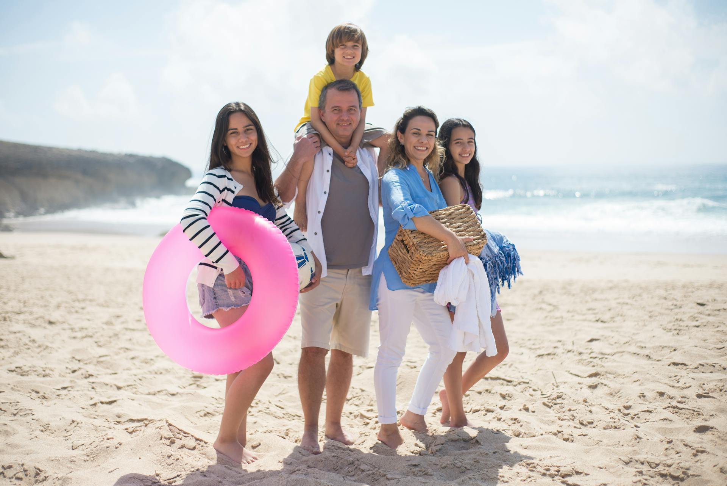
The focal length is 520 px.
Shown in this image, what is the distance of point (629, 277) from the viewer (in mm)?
7703

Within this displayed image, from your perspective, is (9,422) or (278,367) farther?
(278,367)

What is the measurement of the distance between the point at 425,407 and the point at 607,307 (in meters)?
3.32

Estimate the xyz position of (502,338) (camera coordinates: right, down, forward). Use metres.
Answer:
(0.86, 0.59, 3.18)

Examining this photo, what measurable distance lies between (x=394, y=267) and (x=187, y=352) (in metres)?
1.14

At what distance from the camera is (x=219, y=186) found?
2.51 meters

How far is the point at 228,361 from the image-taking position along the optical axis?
240 cm

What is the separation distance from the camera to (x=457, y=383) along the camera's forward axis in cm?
318

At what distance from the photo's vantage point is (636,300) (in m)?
5.59

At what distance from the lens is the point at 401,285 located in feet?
9.16

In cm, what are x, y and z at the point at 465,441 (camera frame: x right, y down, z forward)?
(59, 115, 300)

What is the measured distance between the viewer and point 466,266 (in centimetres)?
270

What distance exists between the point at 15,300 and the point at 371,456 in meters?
4.83

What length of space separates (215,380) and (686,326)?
13.2ft

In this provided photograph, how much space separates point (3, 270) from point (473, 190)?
7187mm

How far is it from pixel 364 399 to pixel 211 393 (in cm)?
112

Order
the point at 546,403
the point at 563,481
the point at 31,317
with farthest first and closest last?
the point at 31,317, the point at 546,403, the point at 563,481

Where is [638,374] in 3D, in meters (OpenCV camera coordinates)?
(1.96, 0.94, 3.68)

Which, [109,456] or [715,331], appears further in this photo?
[715,331]

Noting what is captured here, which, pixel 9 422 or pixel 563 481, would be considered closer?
pixel 563 481

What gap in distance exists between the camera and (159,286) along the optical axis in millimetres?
2551

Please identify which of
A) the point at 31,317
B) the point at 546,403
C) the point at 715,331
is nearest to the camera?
the point at 546,403

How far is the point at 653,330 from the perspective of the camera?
4.54 metres
